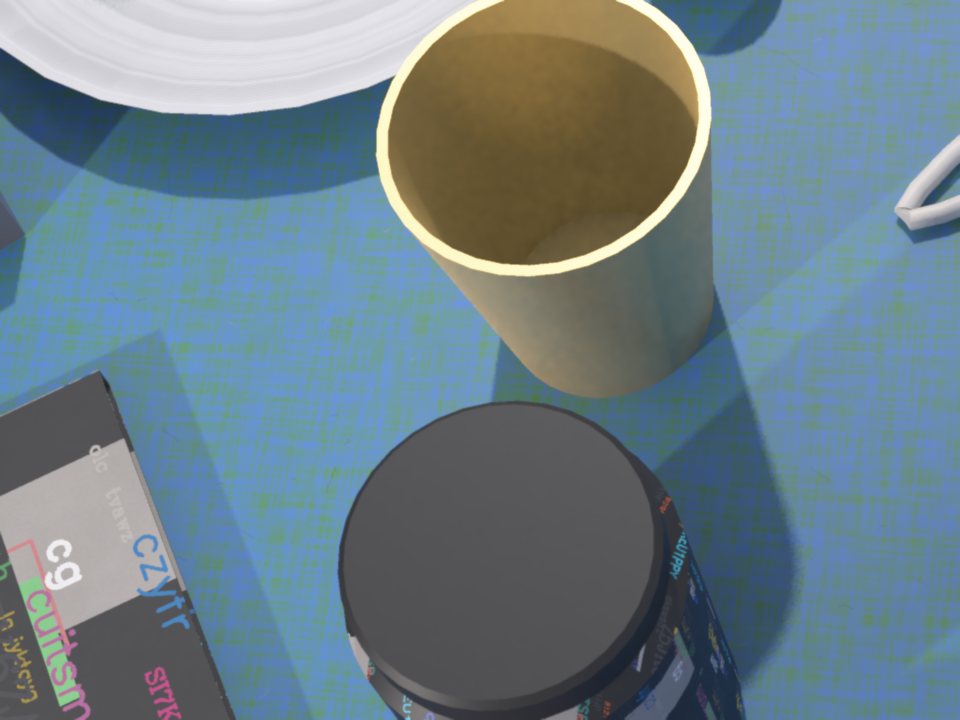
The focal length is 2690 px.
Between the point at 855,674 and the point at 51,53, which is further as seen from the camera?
the point at 51,53

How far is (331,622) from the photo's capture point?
788 millimetres

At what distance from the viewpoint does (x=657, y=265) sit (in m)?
0.72

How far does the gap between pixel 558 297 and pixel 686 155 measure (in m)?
0.07

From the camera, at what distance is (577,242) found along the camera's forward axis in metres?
0.82

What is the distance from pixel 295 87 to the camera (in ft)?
2.79

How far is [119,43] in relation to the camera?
0.88 m

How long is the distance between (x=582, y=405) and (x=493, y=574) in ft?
0.54

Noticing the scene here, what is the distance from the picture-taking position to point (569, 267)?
27.62 inches

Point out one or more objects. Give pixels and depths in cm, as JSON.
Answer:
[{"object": "cup", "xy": [562, 180], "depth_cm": 80.9}]

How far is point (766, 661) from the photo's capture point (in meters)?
0.75

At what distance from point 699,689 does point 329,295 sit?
211 millimetres

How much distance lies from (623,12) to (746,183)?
4.07 inches

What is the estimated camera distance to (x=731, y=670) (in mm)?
726

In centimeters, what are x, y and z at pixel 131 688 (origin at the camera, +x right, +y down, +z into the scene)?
(-10.1, 9.5, 78.1)

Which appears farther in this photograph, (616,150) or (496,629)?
(616,150)

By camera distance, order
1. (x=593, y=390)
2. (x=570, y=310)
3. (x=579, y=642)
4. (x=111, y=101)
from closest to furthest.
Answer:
1. (x=579, y=642)
2. (x=570, y=310)
3. (x=593, y=390)
4. (x=111, y=101)

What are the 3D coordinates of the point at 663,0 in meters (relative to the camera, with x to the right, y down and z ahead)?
(0.059, -0.115, 0.858)
